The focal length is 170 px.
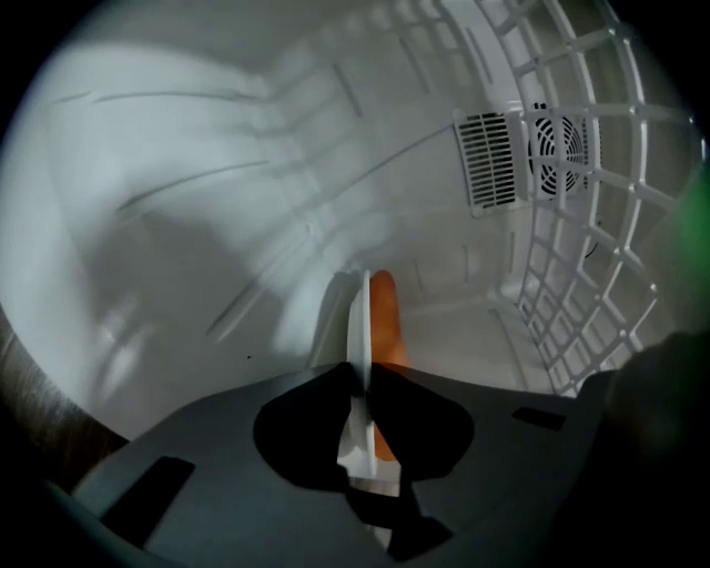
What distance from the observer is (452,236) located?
0.504ft

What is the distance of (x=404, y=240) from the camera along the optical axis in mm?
165

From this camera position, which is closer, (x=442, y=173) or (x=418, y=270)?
(x=442, y=173)

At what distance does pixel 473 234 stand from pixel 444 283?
6.4 centimetres

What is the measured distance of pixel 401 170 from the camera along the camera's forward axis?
0.129m

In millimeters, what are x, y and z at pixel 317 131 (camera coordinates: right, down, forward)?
(-33, -134, 117)

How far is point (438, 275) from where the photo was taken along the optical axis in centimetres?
18.0

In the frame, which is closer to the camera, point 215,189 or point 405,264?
point 215,189

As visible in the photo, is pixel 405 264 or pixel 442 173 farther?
pixel 405 264

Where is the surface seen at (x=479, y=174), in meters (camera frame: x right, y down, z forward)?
(0.112, -0.098, 0.115)

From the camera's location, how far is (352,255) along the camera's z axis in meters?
0.181

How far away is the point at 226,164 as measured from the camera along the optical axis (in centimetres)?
7.5

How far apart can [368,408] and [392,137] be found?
205 millimetres

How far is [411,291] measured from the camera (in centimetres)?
19.8

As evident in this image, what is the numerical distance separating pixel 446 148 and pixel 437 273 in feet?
0.416

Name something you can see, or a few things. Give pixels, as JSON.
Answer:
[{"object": "fan grille", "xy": [556, 145]}, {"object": "white plate", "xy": [359, 322]}]

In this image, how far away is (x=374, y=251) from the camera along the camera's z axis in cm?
17.7

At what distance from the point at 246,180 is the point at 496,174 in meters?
0.203
